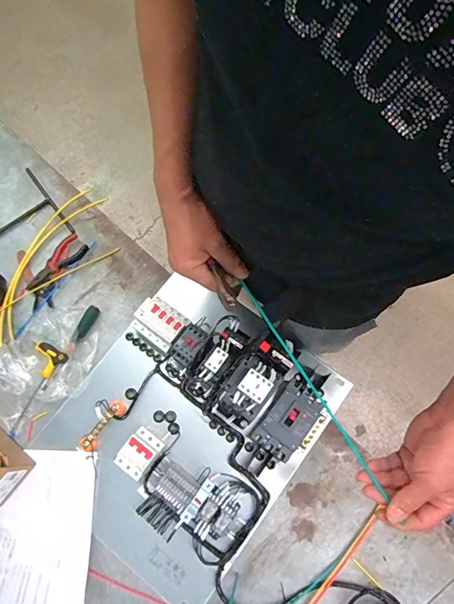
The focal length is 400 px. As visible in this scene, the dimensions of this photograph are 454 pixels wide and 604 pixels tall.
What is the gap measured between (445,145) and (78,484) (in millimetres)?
746

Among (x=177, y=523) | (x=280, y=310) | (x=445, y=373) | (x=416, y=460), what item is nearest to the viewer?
(x=416, y=460)

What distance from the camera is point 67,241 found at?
2.775 ft

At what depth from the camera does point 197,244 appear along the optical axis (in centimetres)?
47.5

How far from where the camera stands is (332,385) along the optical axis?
2.552ft

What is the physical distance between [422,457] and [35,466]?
2.127 feet

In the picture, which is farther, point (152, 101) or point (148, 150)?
point (148, 150)

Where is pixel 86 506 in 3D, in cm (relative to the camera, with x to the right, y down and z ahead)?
(-25.0, 36.4, 69.4)

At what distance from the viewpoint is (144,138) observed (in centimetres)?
168.1

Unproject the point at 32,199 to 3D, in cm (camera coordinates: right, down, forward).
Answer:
(-42.9, -22.6, 88.6)

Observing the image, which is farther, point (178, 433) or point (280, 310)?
point (178, 433)

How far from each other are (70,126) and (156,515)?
1.57 metres

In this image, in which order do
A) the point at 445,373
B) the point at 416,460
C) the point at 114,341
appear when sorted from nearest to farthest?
1. the point at 416,460
2. the point at 114,341
3. the point at 445,373

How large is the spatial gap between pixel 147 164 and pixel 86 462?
1254 millimetres

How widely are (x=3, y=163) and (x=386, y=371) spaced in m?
1.28

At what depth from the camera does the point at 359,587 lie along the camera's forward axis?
66.5 centimetres

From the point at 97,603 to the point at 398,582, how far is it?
52.1 centimetres

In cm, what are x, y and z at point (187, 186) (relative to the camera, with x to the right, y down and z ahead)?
(-4.5, -13.1, 46.0)

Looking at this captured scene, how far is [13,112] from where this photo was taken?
5.416 ft

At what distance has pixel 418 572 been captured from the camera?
2.228 feet

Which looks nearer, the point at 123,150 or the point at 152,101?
the point at 152,101

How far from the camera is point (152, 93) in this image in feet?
1.42

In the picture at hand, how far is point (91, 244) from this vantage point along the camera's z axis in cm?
85.2
